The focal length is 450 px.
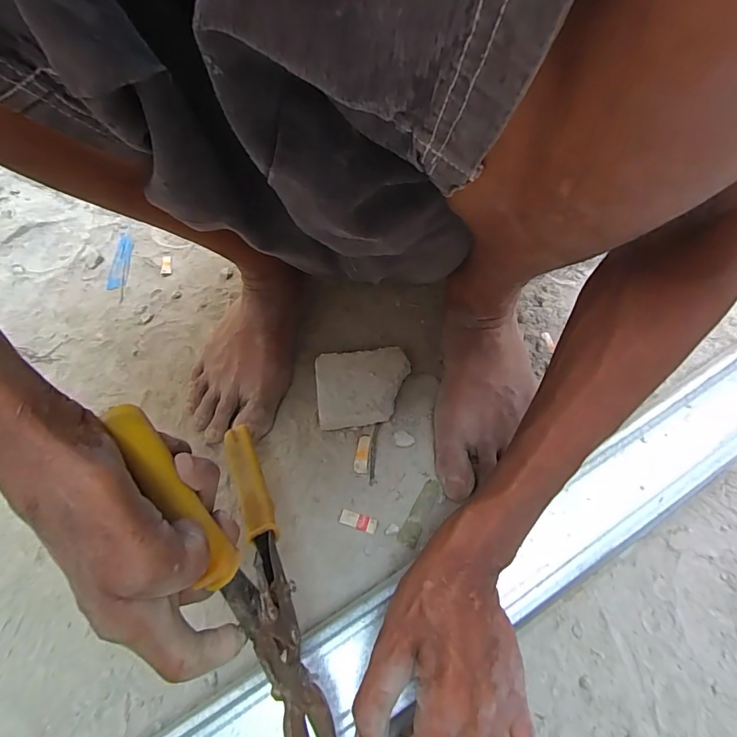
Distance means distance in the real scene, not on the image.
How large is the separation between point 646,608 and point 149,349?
1.672 feet

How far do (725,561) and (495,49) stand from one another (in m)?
0.40

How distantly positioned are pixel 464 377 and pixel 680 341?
0.17m

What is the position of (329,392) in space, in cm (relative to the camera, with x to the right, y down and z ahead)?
(-3.6, 2.2, 41.3)

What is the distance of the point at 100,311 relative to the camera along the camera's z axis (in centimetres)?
51.8

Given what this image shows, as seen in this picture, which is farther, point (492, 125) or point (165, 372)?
point (165, 372)

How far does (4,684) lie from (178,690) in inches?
5.01

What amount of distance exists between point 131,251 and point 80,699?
470mm

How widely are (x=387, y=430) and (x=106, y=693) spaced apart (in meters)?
0.28

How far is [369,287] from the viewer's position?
1.657ft

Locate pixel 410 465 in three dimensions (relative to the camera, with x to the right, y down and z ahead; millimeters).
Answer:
(37, 87, 396)

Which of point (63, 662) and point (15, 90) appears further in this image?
point (63, 662)

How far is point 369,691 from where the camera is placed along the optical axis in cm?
25.5

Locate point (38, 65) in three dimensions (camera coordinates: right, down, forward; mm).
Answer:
(-123, -113, 165)

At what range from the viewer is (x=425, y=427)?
1.362 ft

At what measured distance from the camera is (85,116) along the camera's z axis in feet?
0.63

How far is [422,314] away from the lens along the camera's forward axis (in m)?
0.48

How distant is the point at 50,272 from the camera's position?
0.55 m

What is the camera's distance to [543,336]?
460mm

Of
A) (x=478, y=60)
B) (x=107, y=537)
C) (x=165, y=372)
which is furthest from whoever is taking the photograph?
(x=165, y=372)

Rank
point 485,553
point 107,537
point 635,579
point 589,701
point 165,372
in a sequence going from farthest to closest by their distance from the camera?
point 165,372
point 635,579
point 589,701
point 485,553
point 107,537

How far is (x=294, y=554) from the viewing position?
14.27 inches

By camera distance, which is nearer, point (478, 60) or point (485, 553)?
point (478, 60)
